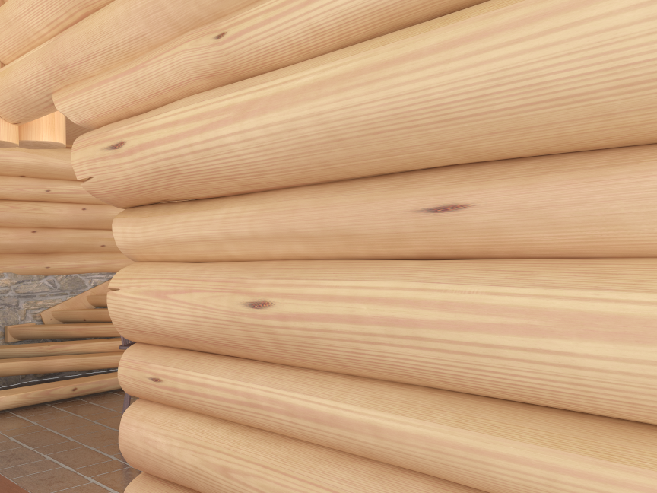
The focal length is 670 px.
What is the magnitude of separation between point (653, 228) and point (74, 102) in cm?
349

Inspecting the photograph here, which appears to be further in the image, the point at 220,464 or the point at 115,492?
the point at 115,492

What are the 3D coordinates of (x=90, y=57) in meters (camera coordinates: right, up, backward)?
(-1.43, 1.14, -4.01)

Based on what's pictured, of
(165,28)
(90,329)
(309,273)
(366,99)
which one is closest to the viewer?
(366,99)

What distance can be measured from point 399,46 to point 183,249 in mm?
1678

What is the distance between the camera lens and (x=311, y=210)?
273cm

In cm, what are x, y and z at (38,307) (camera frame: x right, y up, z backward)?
(-395, -83, -905)

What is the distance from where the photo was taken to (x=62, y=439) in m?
6.09

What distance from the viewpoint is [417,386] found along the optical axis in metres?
2.40

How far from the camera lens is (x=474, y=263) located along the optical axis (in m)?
2.21

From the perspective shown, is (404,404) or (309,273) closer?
(404,404)

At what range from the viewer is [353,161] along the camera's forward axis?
8.22ft

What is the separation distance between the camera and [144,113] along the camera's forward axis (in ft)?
11.9

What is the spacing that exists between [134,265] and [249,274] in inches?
44.3

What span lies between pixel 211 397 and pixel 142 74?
5.71ft

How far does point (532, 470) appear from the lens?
6.39 feet

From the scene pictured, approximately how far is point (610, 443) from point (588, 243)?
0.55m

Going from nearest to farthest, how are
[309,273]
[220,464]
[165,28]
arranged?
[309,273]
[220,464]
[165,28]

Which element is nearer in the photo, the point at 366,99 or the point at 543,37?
the point at 543,37

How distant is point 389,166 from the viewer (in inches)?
96.4

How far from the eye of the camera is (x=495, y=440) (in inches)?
81.0

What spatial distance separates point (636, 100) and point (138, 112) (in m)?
2.81

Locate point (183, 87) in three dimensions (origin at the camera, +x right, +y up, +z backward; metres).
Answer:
(-0.74, 0.81, -3.40)
